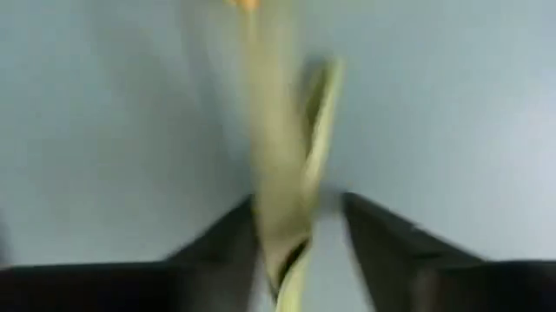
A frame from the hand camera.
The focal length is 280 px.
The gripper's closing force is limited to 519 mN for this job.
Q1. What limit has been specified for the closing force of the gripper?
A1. 519 mN

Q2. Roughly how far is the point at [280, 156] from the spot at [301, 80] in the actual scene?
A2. Around 1 in, point to point.

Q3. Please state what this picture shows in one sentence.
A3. The picture is a blurred view of a long, thin, pale yellowish strip between two dark gripper fingers, against a plain greyish background.

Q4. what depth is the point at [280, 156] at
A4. Estimated at 4 in.

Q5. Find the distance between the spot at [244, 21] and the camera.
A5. The depth is 4 in.

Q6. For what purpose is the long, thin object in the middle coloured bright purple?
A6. It is pale yellowish, not purple.

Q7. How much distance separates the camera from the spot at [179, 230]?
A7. Its depth is about 5 in.

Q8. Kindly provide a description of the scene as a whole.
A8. A narrow, pale yellowish object runs from the top of the view to the bottom, with a shorter piece branching off or lying beside it on the right. Dark gripper fingers reach in from the lower left and lower right, and a small orange patch is visible at the top. The background is a plain bluish grey, and the whole image is blurred.

